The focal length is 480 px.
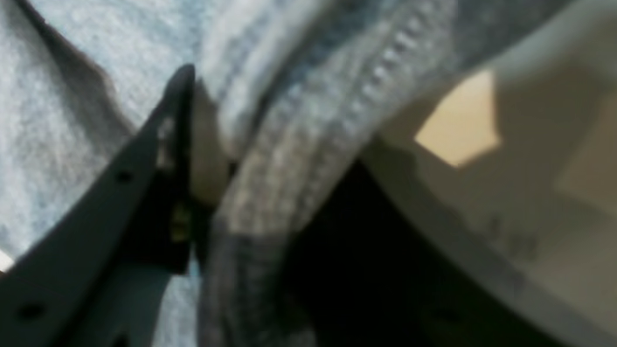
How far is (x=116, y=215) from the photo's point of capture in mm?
71

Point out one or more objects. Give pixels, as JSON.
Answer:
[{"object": "stitched hem", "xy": [375, 81]}]

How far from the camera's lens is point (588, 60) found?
0.074 meters

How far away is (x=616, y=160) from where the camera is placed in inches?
3.18

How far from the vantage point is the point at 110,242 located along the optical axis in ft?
0.215

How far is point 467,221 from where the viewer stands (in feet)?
0.320

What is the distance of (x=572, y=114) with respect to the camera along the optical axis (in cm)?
8.0

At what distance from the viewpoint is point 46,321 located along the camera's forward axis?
2.06 inches
